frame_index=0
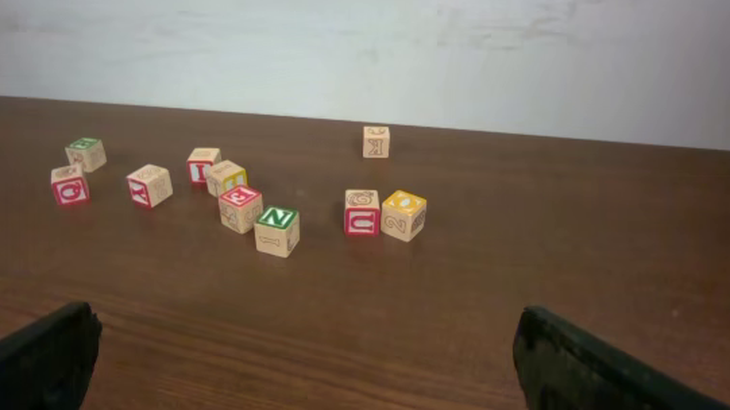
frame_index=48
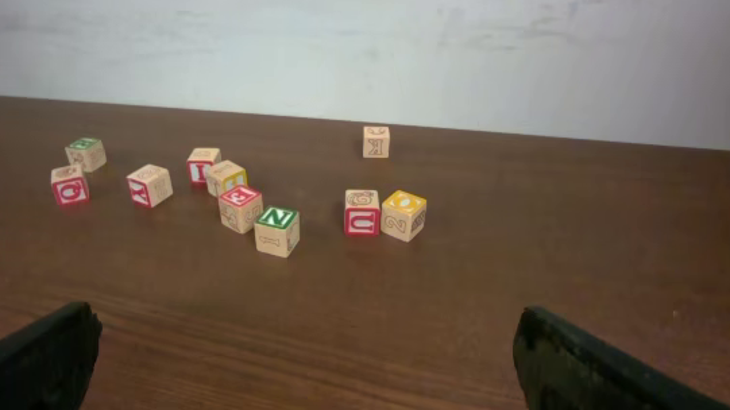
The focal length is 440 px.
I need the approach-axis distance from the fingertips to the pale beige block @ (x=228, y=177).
Approximately 12.9 inches.
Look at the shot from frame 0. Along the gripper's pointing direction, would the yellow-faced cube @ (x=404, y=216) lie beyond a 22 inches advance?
no
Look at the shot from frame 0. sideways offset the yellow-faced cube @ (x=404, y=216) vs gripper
It's 3.4 inches to the right.
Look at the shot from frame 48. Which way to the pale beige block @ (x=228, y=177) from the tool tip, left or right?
Left, as far as I can tell.
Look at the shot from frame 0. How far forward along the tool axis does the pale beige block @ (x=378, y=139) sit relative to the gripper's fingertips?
Roughly 16.4 inches ahead of the tips.
